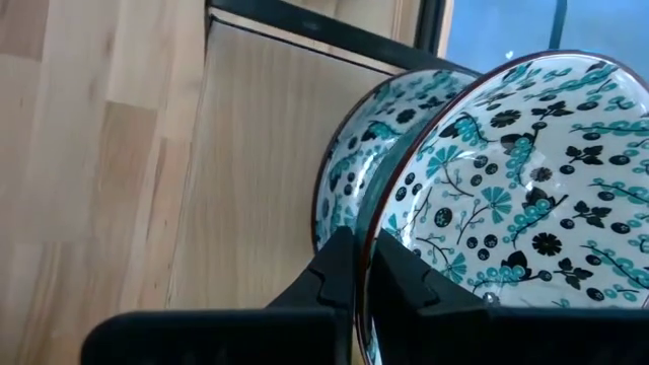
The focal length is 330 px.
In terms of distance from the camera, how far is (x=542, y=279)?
0.150 metres

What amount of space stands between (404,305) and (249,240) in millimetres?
119

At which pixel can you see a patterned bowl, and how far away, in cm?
(517, 183), 15.4 cm

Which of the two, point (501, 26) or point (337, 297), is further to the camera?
point (501, 26)

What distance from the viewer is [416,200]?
147 millimetres

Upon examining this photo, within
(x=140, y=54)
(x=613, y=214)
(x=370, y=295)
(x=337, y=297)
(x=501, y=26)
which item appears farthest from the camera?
(x=501, y=26)

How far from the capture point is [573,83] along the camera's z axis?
12.0 centimetres

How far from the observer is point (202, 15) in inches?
11.06

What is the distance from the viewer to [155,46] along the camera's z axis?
0.884 ft

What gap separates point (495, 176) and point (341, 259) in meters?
0.108

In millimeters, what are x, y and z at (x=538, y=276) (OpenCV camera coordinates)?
(96, 43, 151)

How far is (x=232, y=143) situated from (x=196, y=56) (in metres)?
0.165

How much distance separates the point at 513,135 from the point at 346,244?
0.103 metres

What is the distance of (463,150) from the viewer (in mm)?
147

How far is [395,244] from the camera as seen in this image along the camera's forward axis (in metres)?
0.088

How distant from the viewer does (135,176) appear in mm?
273

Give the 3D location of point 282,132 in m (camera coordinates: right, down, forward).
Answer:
(-0.025, -0.026, 0.170)

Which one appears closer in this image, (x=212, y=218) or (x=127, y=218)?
(x=212, y=218)
